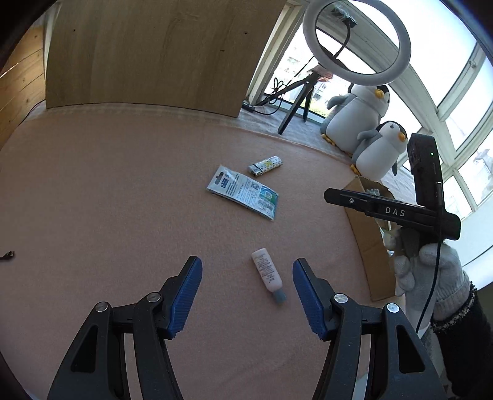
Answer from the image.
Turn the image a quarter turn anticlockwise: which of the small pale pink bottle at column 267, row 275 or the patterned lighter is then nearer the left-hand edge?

the patterned lighter

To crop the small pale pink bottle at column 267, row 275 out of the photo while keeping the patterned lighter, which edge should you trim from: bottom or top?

bottom

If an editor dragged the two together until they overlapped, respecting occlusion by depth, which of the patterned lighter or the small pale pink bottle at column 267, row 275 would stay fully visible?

the small pale pink bottle

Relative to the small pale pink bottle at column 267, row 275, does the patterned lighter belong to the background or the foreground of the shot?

the background

